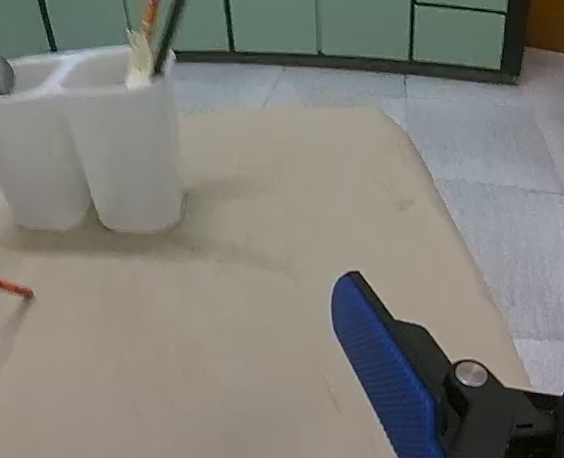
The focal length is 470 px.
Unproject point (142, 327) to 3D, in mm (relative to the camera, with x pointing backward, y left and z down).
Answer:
(-270, 82, 62)

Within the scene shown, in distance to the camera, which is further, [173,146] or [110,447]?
[173,146]

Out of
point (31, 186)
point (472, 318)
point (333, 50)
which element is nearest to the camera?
point (472, 318)

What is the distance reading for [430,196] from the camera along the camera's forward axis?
1.187 feet

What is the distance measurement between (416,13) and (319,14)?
0.38 meters

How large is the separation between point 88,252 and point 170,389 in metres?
0.13

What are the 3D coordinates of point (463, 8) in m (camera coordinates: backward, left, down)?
(-1.479, -0.711, -0.753)

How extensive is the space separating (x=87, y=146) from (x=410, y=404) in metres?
0.27

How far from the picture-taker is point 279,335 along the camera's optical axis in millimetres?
269

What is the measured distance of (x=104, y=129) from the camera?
27.4 centimetres

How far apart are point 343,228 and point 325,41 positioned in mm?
1539

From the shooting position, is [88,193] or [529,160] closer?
[88,193]

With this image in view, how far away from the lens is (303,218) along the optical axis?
13.61 inches

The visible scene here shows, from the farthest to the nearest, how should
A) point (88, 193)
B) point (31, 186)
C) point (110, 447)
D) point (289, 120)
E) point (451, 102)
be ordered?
point (451, 102)
point (289, 120)
point (88, 193)
point (31, 186)
point (110, 447)

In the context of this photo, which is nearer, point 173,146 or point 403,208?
point 173,146

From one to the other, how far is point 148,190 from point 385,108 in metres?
1.33

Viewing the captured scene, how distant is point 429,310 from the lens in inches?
10.99

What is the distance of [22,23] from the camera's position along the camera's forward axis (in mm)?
1678

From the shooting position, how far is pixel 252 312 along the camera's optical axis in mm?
281

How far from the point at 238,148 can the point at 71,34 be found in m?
1.92

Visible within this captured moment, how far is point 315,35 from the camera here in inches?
66.30

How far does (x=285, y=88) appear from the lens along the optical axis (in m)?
1.64

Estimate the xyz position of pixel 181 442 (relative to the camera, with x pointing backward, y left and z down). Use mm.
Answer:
(-216, 45, 111)
